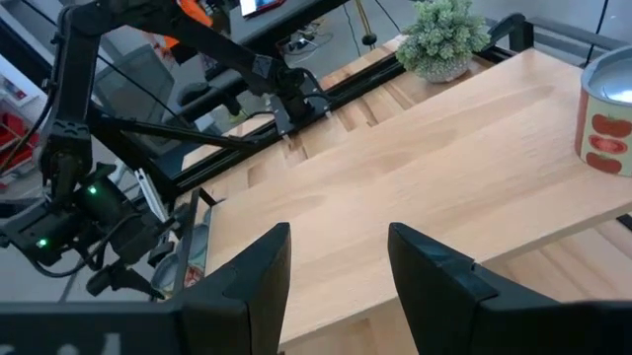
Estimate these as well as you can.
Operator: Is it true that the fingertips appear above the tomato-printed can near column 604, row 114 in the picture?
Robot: no
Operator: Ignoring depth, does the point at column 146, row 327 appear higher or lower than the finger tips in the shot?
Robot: lower
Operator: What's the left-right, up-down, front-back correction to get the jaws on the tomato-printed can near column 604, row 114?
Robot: 0.162 m right, 0.025 m up, 0.095 m forward
